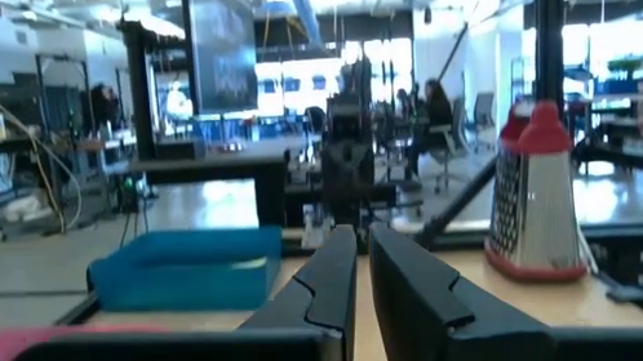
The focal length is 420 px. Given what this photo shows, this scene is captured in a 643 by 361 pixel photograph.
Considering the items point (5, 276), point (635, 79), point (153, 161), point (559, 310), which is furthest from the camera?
point (635, 79)

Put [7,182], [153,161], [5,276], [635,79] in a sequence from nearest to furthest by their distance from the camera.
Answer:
[153,161], [5,276], [7,182], [635,79]

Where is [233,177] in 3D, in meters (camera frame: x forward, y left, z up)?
(1.106, 0.234, 0.009)

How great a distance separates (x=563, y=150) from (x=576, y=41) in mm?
5318

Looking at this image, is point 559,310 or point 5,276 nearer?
point 559,310

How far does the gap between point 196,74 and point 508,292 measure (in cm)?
81.0

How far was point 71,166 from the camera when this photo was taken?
14.065 feet

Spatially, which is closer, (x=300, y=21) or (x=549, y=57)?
(x=549, y=57)

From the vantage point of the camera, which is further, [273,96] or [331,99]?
[273,96]

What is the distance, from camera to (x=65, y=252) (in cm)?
350.8

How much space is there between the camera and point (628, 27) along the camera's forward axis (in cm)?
479.3

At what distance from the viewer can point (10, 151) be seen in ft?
12.97

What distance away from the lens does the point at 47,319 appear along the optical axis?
7.852 ft

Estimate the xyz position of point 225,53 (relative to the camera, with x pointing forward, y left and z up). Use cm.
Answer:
(121.9, 28.4, 37.6)

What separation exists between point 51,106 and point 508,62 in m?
5.03

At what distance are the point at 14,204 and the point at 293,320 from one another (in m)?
5.04

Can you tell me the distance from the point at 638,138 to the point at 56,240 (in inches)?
171.99

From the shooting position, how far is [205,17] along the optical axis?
1.06m

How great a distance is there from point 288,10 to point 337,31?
0.63 metres

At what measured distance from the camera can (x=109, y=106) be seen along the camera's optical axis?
15.834 ft

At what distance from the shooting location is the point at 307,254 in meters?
0.76

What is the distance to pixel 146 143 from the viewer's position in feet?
3.77

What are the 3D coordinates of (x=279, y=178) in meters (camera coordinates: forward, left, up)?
(1.096, 0.110, 0.006)
